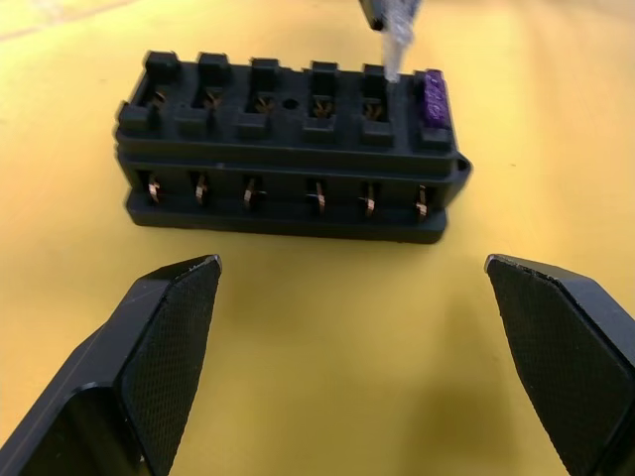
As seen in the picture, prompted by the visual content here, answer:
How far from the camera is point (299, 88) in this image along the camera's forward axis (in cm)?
11.6

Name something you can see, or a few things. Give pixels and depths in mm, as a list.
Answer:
- purple fuse [433, 96]: 108 mm

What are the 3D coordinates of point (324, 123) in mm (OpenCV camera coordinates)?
(1, -29, 103)

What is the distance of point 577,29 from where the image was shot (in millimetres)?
193

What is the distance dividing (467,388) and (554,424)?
0.02m

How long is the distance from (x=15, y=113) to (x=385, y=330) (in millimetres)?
158

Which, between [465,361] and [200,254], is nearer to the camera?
[465,361]

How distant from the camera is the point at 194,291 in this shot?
8.3 centimetres

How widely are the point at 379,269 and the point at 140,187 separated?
74 mm

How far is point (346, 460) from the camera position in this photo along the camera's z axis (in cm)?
8.6

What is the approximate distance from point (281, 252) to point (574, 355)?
0.08m

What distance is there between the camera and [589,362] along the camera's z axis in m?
0.06

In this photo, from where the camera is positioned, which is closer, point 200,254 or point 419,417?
point 419,417

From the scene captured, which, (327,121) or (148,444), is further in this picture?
(327,121)

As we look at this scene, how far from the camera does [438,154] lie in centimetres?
10.2

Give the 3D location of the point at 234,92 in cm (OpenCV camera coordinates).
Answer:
(-2.5, -4.1, 11.3)

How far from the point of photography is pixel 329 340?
0.10 metres

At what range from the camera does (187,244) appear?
12.0 centimetres
